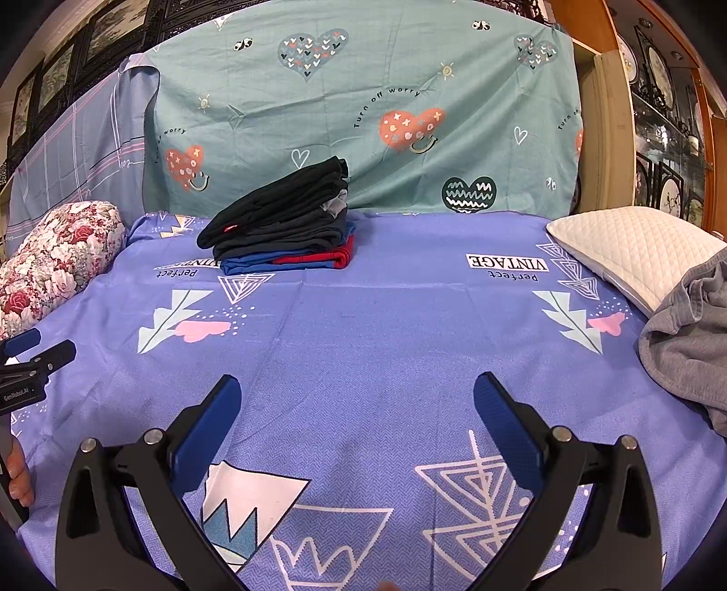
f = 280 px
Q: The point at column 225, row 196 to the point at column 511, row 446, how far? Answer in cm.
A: About 77.0 centimetres.
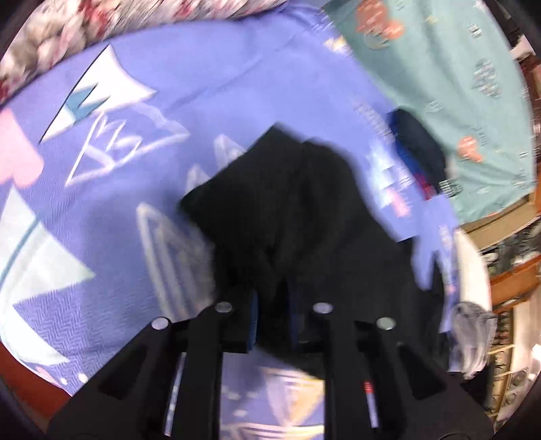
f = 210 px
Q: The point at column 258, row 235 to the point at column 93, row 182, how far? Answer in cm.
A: About 10.8 centimetres.
